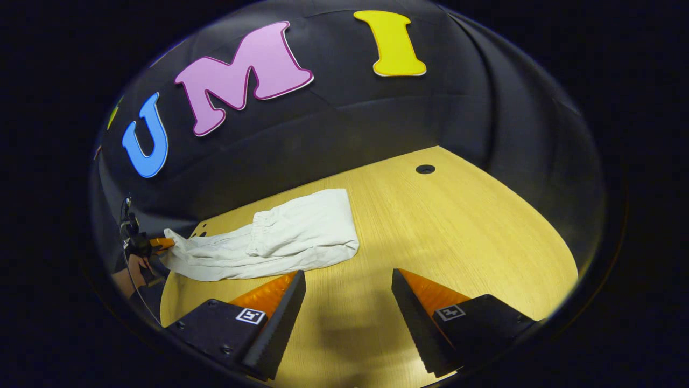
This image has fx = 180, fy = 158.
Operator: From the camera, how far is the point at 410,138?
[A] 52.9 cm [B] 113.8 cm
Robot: A
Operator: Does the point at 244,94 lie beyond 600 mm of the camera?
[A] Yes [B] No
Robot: B
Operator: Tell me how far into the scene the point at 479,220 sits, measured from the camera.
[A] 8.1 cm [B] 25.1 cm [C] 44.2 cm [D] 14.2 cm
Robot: B
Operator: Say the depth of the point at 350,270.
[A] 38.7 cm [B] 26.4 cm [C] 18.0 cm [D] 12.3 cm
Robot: B
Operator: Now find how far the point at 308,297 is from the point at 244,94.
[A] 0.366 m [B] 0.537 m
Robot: B
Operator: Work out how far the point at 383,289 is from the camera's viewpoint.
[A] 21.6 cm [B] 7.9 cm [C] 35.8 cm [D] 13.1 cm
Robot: A
